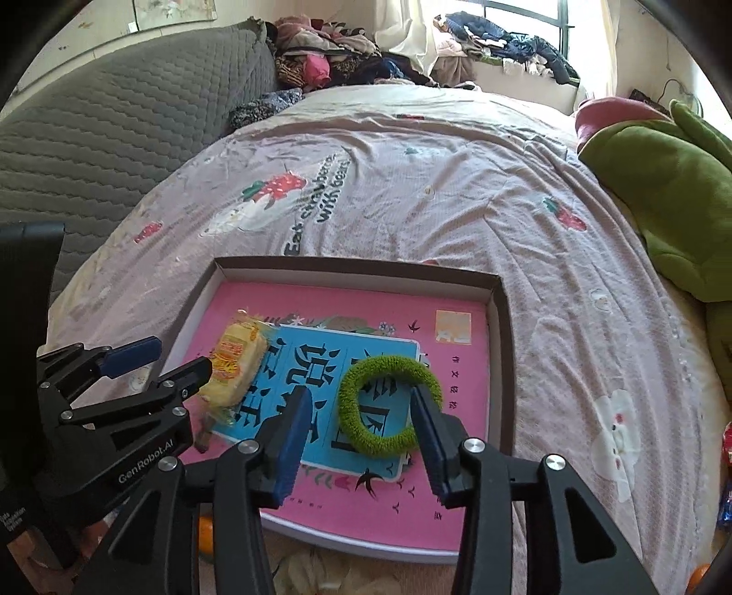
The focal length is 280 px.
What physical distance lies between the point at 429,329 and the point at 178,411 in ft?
0.64

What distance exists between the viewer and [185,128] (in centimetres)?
65.2

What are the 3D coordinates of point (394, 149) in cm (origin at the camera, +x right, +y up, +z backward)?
(5.5, 30.3, -43.2)

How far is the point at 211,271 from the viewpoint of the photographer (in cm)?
27.7

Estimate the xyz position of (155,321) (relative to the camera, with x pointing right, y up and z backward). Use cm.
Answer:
(-25.0, -0.2, -27.2)

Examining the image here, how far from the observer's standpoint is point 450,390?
0.659 feet

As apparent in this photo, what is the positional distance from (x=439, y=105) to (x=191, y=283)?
909 millimetres

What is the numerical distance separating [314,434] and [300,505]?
56mm

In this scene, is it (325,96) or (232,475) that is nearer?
(232,475)

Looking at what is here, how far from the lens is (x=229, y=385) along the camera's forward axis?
0.646 ft

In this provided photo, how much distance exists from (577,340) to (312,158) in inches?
19.46

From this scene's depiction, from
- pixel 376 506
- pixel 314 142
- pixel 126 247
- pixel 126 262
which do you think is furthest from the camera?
pixel 314 142

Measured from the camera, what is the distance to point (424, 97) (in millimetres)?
788

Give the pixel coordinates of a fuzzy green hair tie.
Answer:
(389, 405)

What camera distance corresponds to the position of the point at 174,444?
9.1cm

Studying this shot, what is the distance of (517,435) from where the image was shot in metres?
0.17

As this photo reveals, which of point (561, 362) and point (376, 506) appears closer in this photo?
point (376, 506)

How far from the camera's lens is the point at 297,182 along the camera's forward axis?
396mm
